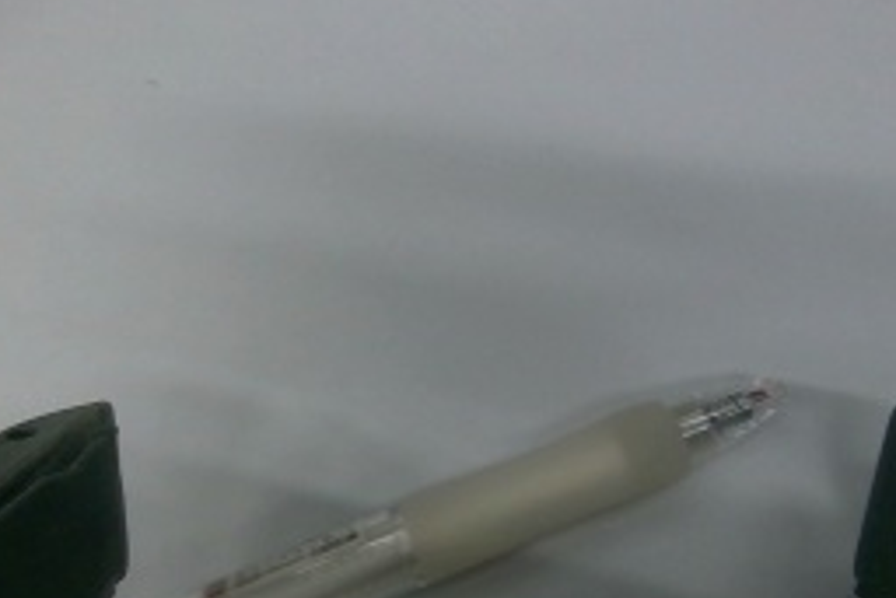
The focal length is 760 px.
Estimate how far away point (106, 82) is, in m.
0.15
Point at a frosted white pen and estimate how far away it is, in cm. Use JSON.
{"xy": [470, 519], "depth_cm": 10.3}
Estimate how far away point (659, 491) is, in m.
0.11
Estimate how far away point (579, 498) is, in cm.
10.3
